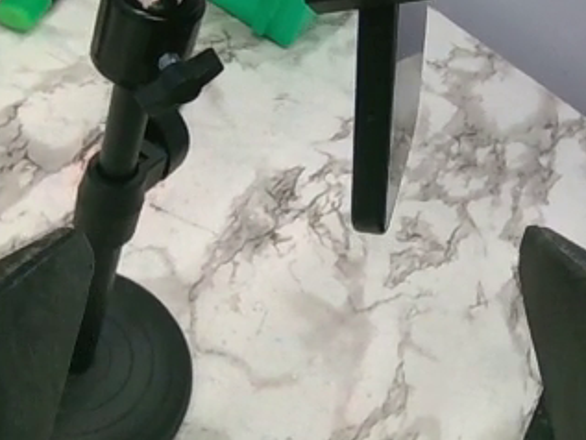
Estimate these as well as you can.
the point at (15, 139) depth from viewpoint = 0.424 m.
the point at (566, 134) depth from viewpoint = 0.640 m.
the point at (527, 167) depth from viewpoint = 0.588 m.
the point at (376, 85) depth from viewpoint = 0.148 m.
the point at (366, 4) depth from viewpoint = 0.132 m.
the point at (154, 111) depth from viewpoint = 0.191 m.
